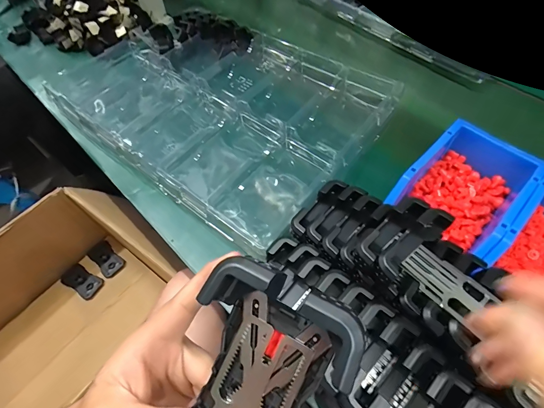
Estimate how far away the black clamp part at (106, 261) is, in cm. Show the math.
Edges: (94, 245), (118, 272)
Actual span ~ 9.8 cm
Span in pixels = sqrt((118 - 94)**2 + (272 - 245)**2) = 36 px
Focal length ~ 310 px
Depth = focal length * actual span / span in pixels = 310 * 9.8 / 36 = 84.4 cm
